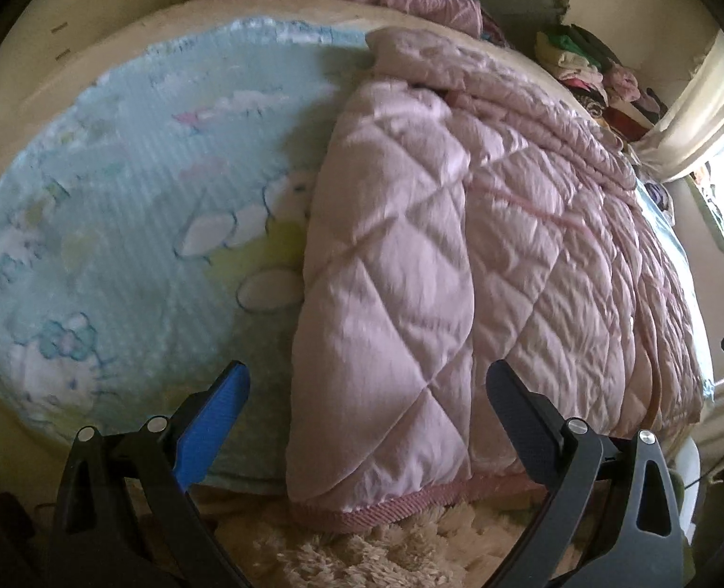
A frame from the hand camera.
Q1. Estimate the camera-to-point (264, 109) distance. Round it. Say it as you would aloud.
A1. twenty-one centimetres

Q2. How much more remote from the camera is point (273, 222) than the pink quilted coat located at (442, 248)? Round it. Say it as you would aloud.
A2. two centimetres

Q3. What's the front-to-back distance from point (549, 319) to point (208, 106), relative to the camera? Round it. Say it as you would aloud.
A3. seven centimetres

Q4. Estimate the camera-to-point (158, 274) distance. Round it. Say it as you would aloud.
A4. thirteen centimetres

